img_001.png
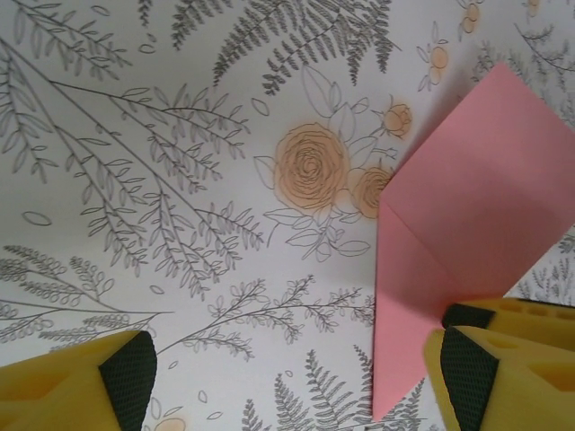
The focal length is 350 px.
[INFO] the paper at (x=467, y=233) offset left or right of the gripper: 9 cm to the right
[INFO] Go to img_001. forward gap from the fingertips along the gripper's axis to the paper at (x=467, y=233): 10 cm
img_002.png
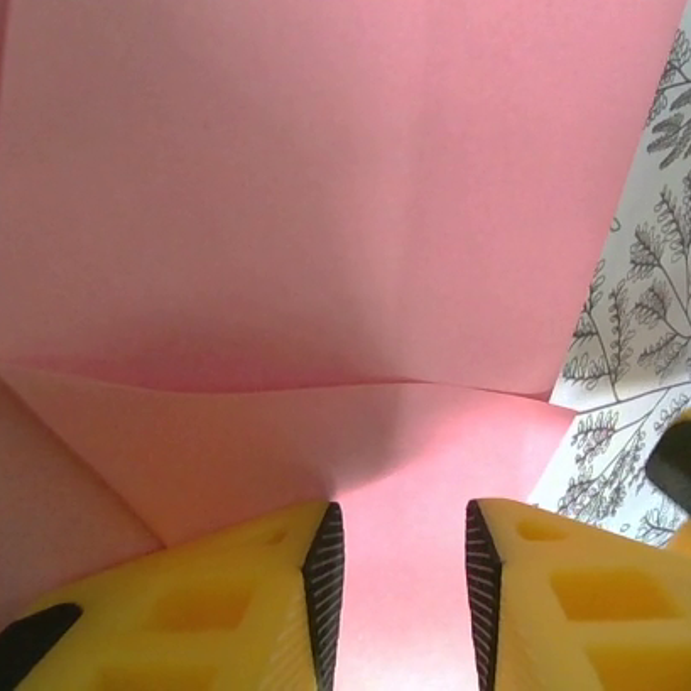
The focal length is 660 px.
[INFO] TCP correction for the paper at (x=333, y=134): 1 cm to the left, 5 cm up
